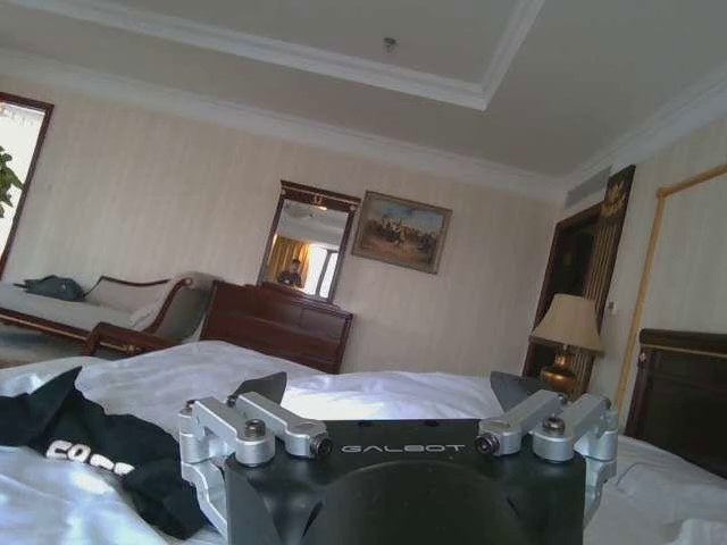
From where the picture was taken, the clothes at column 80, row 446 are about 0.66 m away.
The spot at column 56, row 521 has a depth from the camera of 0.51 m.
Comparing how far the spot at column 492, row 365 and the spot at column 145, row 324 are from the camera, the farther is the spot at column 492, row 365.
Weighing the spot at column 453, row 273 against the spot at column 665, row 125 for camera distance, the nearer is the spot at column 665, row 125.
The camera depth at the spot at column 374, row 343 is 3.81 m.
